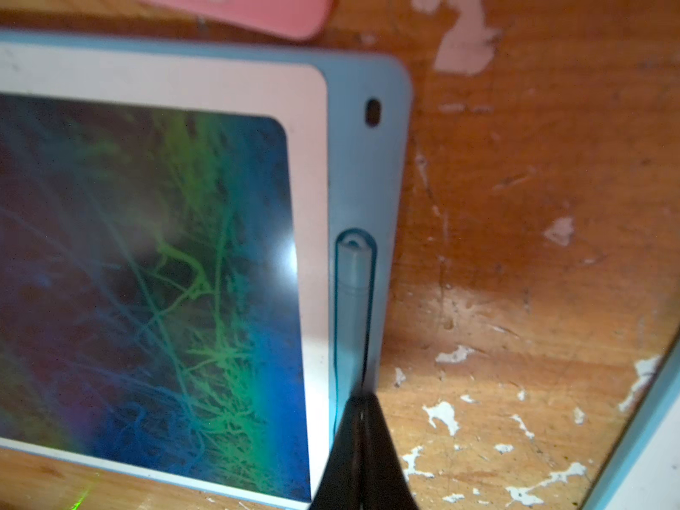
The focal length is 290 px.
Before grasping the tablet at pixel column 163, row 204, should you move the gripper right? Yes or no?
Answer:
no
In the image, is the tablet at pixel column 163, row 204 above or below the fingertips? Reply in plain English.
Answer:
The tablet at pixel column 163, row 204 appears above the fingertips in the image.
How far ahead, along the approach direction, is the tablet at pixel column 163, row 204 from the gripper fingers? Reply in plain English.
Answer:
The forward distance from the fingertips along the gripper's axis to the tablet at pixel column 163, row 204 is 0.007 m.
